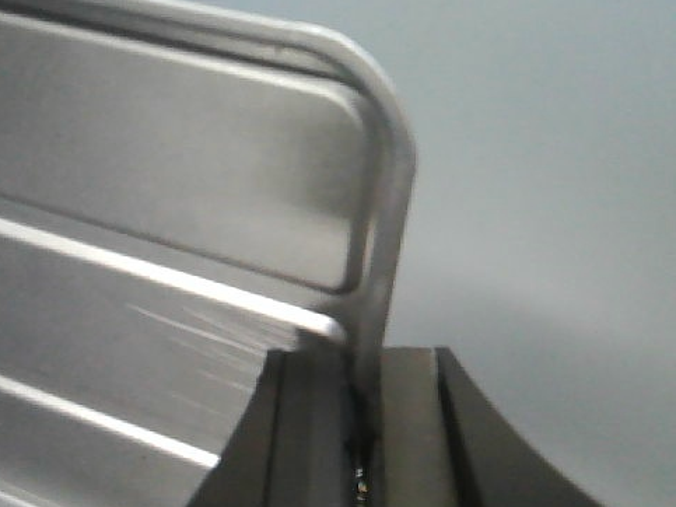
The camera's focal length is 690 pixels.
Estimate the distance from the camera to the spot at <311, 259>.
Answer: Roughly 4.5 in.
Estimate the distance from the camera to the spot at <98, 104>.
Answer: Roughly 4.5 in.
Estimate the distance from the camera to the spot at <251, 280>.
Answer: Roughly 4.7 in.
Estimate the distance from the camera to the spot at <223, 118>.
Answer: Roughly 4.3 in.
Estimate the distance from the camera to the spot at <245, 32>.
Answer: Roughly 4.0 in.
Estimate the distance from the camera to the spot at <196, 158>.
Answer: Roughly 4.4 in.
What's the depth to the spot at <55, 39>?
Answer: It's 4.4 in away.
